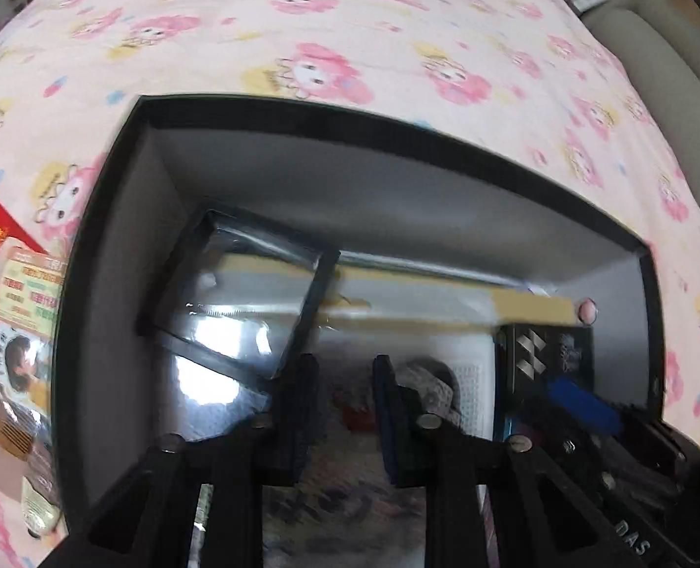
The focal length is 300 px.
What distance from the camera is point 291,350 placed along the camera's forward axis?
12.2 centimetres

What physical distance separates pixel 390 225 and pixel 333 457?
0.114m

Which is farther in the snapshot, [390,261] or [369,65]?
[369,65]

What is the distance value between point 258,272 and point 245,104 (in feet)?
0.267

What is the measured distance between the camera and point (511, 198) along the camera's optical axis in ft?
0.382

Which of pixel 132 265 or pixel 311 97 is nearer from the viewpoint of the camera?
pixel 132 265

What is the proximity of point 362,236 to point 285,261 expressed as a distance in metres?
0.044

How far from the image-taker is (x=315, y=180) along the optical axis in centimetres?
11.7

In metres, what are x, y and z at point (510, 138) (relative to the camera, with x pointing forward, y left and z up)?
(0.239, -0.157, 0.142)

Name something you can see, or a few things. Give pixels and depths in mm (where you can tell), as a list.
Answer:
- bed (343,31): 224 mm
- clear plastic case (240,306)
- container (112,271): 76 mm

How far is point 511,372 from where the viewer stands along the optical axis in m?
0.146

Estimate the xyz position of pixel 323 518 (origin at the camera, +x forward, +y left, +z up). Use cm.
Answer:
(10.8, 1.1, -10.9)

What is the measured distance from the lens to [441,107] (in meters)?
0.227

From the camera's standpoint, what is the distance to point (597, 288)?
177 mm

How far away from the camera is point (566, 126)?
27.6cm

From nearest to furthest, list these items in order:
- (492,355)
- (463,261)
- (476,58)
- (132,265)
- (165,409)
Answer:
1. (132,265)
2. (165,409)
3. (492,355)
4. (463,261)
5. (476,58)

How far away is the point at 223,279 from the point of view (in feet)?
0.436

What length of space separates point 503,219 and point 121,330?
0.172 metres
